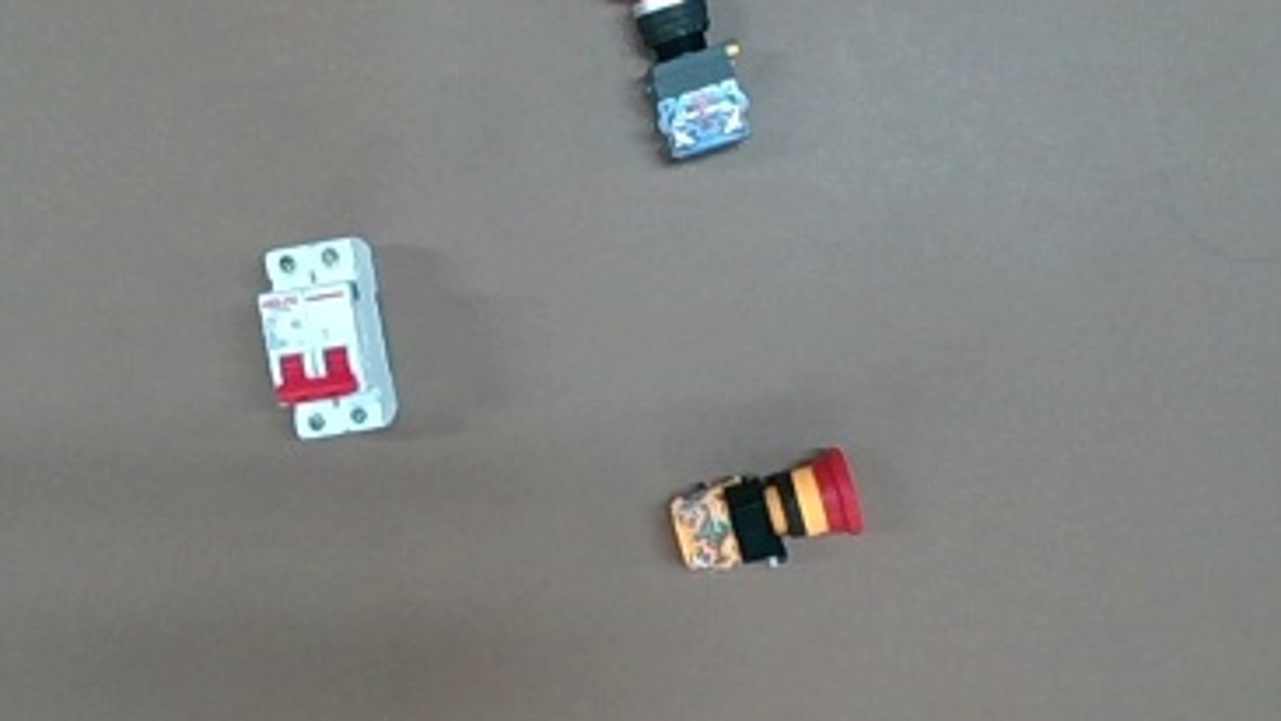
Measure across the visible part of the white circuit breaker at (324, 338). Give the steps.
Real size ~ 7.7 cm
Opposite edges: (308, 243), (341, 433)
Size in the image = sqrt((341 - 308)**2 + (433 - 243)**2) = 193 px
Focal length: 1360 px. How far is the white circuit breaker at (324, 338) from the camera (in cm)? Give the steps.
Distance = focal length * real size / size in the image = 1360 * 7.7 / 193 = 54.3 cm
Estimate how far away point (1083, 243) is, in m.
0.575
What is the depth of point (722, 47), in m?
0.540
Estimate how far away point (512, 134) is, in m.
0.574
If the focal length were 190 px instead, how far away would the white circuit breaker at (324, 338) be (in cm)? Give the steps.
Distance = focal length * real size / size in the image = 190 * 7.7 / 193 = 7.6 cm
